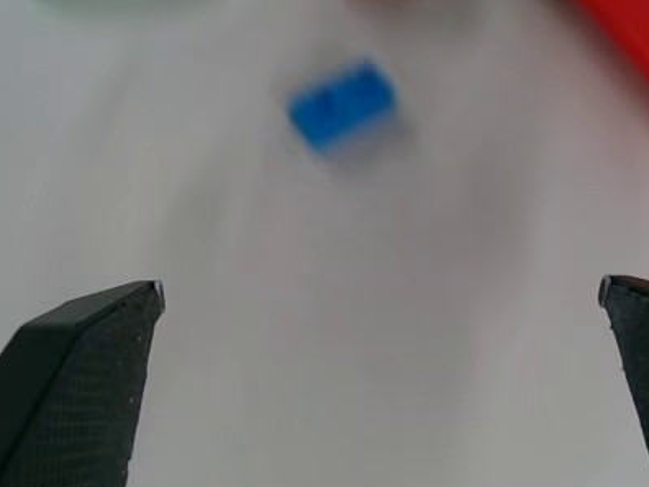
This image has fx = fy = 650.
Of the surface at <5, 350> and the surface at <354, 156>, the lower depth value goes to the surface at <5, 350>.
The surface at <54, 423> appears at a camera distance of 7 centimetres.
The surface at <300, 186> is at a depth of 23 centimetres.
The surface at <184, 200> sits 22 centimetres from the camera.
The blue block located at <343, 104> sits 22 centimetres from the camera.
